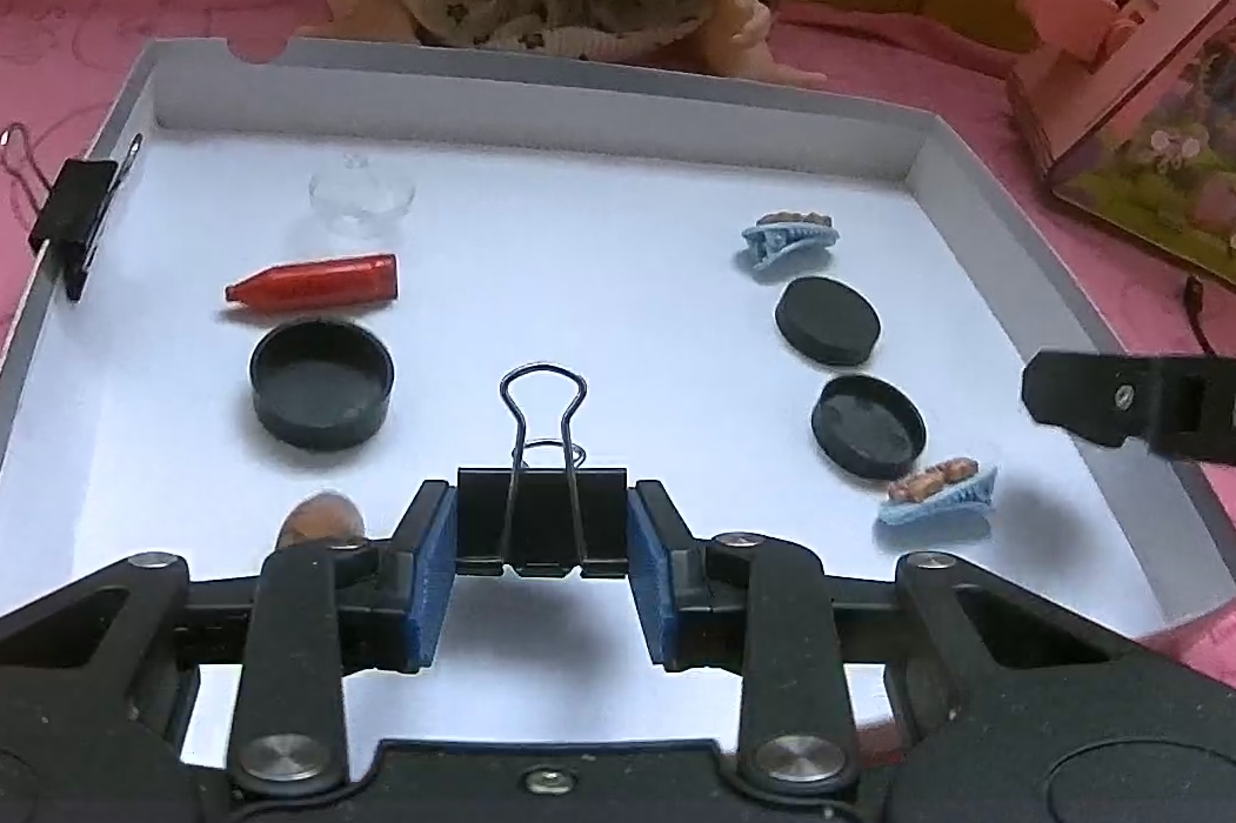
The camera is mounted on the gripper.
- To wedge a folded napkin into the gap between the black binder clip and the upturned black lid, which side of the upturned black lid should it go against, from the camera's view: left or right?
- right
- Which side of the black binder clip, left or right in the image, would need padding to protect it from a sideways knock against the upturned black lid?
- left
- To focus on the red crayon instead of the black binder clip, should a photographer set the lens farther or nearer?
- farther
- Would the red crayon need a longer hook than the black binder clip to pull it in to the camera?
- yes
